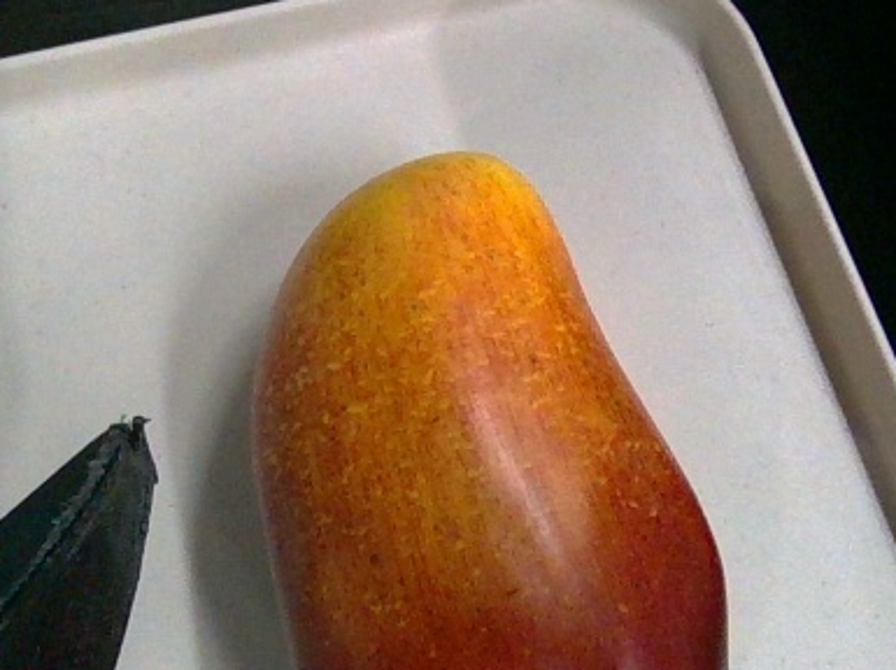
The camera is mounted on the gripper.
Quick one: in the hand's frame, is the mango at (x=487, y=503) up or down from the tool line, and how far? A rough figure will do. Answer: The gripper should go 2 cm down.
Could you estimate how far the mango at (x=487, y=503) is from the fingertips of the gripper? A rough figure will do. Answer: Close to 2 cm.
